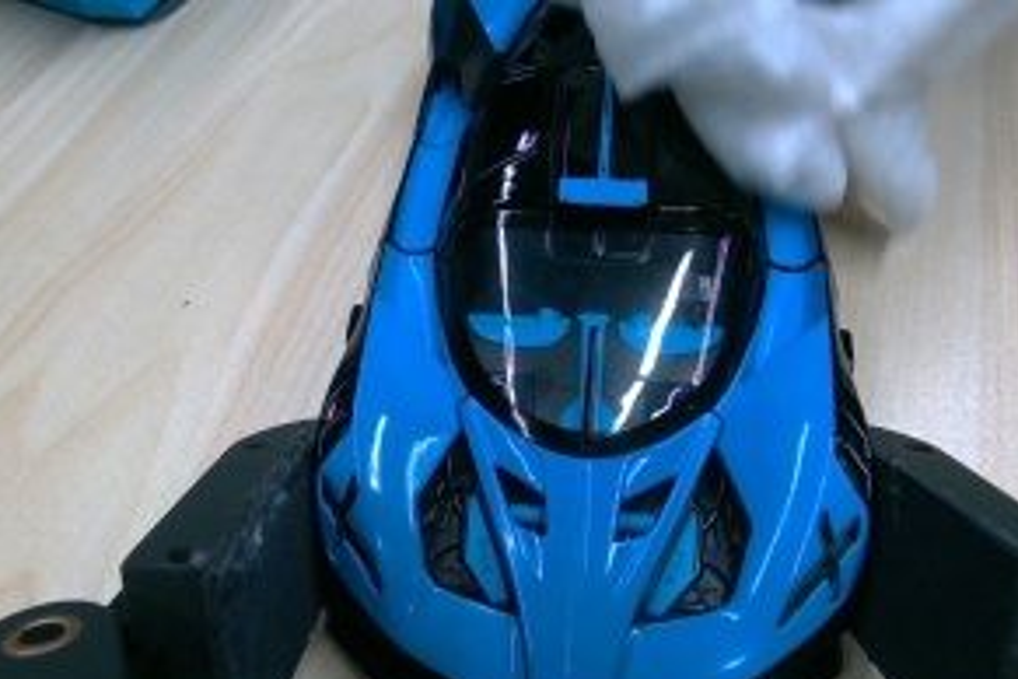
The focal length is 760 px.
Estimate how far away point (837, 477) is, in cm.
8.0
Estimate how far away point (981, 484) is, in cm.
7.5
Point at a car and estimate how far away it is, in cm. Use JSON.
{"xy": [596, 484], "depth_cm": 7.9}
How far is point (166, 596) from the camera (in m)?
0.063
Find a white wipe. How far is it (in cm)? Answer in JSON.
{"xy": [799, 78], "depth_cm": 9.7}
